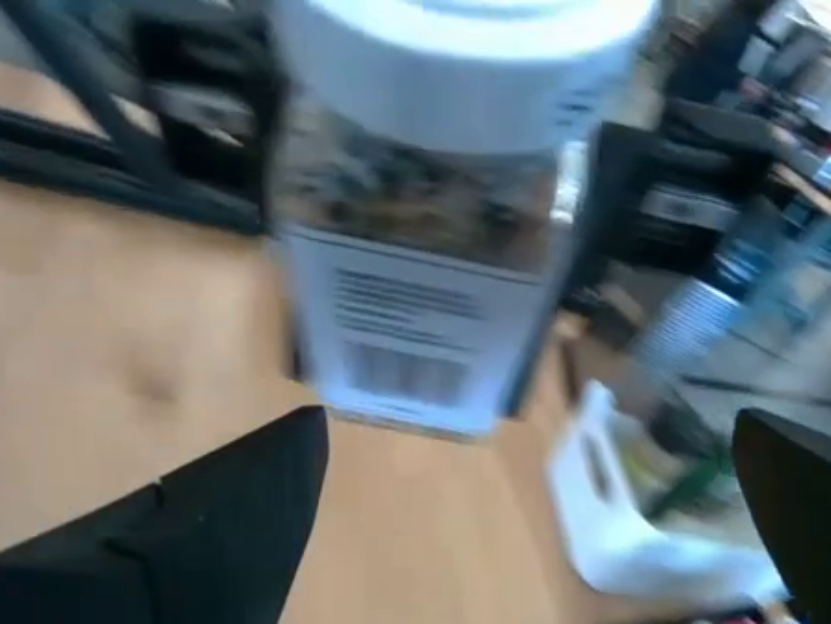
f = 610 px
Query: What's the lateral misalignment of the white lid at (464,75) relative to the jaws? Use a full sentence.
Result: The lateral shift required before the jaws line up with the white lid at (464,75) is 0.012 m to the left.
